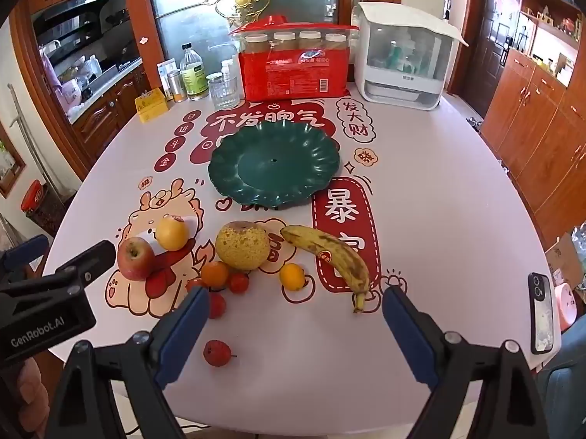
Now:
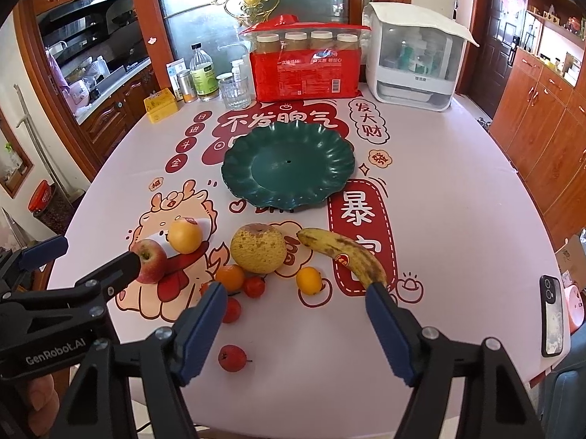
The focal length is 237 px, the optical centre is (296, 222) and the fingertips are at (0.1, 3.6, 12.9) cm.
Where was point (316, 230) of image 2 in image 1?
[300, 227]
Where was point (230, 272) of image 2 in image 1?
[215, 268]
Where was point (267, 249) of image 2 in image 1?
[250, 245]
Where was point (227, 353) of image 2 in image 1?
[212, 347]
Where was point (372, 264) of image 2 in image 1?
[354, 261]
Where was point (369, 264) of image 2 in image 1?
[352, 261]
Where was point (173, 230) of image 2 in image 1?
[161, 228]
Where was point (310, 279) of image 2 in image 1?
[293, 275]
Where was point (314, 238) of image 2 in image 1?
[297, 235]
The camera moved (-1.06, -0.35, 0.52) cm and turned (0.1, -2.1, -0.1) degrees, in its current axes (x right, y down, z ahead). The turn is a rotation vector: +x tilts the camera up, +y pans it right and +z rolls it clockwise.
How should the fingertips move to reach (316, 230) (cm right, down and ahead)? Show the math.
In image 1: (300, 227)
Lens distortion: small
With the camera's turn undone = (300, 227) rotated by (-0.1, 2.1, 0.1) degrees = (309, 227)
Shift in x = 309 - 316 = -7 px, too small to triangulate
Depth by eye ≈ 31.8 cm
Right of the camera = (x - centre x) × depth / focal length = (316 - 296) × 31.8 / 237 = 2.7 cm
Down from the camera = (y - centre y) × depth / focal length = (230 - 222) × 31.8 / 237 = 1.1 cm
Offset = (right, down, depth) - fingertips = (2.7, 1.1, 31.8) - (0.1, 3.6, 12.9) = (2.6, -2.5, 18.9) cm
If I closed now, would that point be between the fingertips? no
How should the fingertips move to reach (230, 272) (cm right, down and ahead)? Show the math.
In image 1: (215, 268)
Lens distortion: small
With the camera's turn undone = (215, 268) rotated by (-0.1, 2.1, 0.1) degrees = (224, 268)
Shift in x = 224 - 230 = -6 px, too small to triangulate
Depth by eye ≈ 28.2 cm
Right of the camera ≈ -8.1 cm
Down from the camera ≈ 6.2 cm
Offset = (right, down, depth) - fingertips = (-8.1, 6.2, 28.2) - (0.1, 3.6, 12.9) = (-8.2, 2.6, 15.3) cm
If I closed now, would that point be between the fingertips? no
